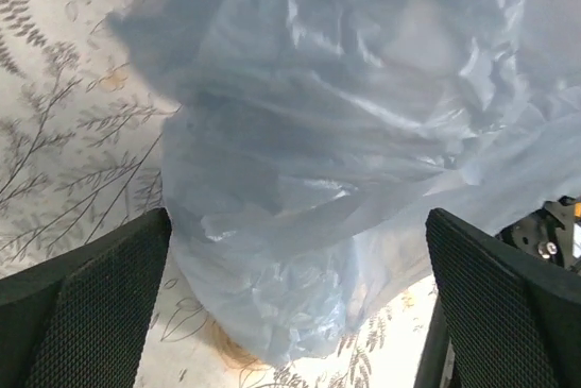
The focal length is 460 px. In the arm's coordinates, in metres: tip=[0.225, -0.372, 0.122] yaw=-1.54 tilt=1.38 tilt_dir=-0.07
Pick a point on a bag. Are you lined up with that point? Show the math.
Bag: at (421, 52)
Spot straight below the gripper: (299, 213)
Gap right in the image ≈ 0.004 m
Gap up in the image ≈ 0.023 m
Image right, in the arm's axes = (cos(yaw), sin(yaw)) = (cos(-1.54), sin(-1.54)) = (0.031, -1.000)
Image up, in the arm's axes = (-sin(yaw), cos(yaw)) = (1.000, 0.031)
Move = gap right × image right + gap up × image up = 0.004 × (0.031, -1.000) + 0.023 × (1.000, 0.031) = (0.023, -0.003) m
New position = tip + move = (0.225, -0.372) + (0.023, -0.003) = (0.248, -0.375) m
Distance to move = √(0.023² + (-0.003)²) = 0.023 m
Lined up (within 0.02 m)? 0.023 ≥ 0.02, so no
